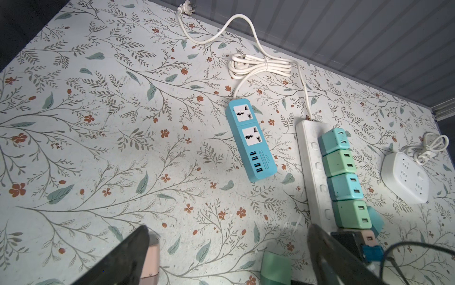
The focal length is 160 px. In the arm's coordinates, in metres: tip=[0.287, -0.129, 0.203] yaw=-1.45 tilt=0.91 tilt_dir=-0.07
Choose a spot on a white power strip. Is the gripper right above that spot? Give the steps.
White power strip: at (313, 169)
Where the gripper would land: (197, 225)
Offset right in the image ≈ 0.220 m
Offset up in the image ≈ 0.092 m
Image right, in the arm's axes = (cos(yaw), sin(yaw)) = (cos(-1.45), sin(-1.45)) = (0.121, -0.993)
Image up, in the arm's axes = (-sin(yaw), cos(yaw)) = (0.993, 0.121)
Move = offset right × image right + offset up × image up = 0.220 × (0.121, -0.993) + 0.092 × (0.993, 0.121) = (0.118, -0.207) m
Target = tip + move = (0.287, -0.129) + (0.118, -0.207) = (0.405, -0.336) m
Length of the move = √(0.118² + (-0.207)²) = 0.238 m
Lined up (within 0.02 m)? 0.238 ≥ 0.02, so no
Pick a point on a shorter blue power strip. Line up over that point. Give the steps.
Shorter blue power strip: at (251, 141)
Where the gripper would land: (197, 225)
Offset right in the image ≈ 0.090 m
Offset up in the image ≈ 0.138 m
Image right, in the arm's axes = (cos(yaw), sin(yaw)) = (cos(-1.45), sin(-1.45)) = (0.121, -0.993)
Image up, in the arm's axes = (-sin(yaw), cos(yaw)) = (0.993, 0.121)
Move = offset right × image right + offset up × image up = 0.090 × (0.121, -0.993) + 0.138 × (0.993, 0.121) = (0.148, -0.073) m
Target = tip + move = (0.287, -0.129) + (0.148, -0.073) = (0.435, -0.202) m
Length of the move = √(0.148² + (-0.073)²) = 0.165 m
Lined up before the move (within 0.02 m)? 0.165 ≥ 0.02, so no
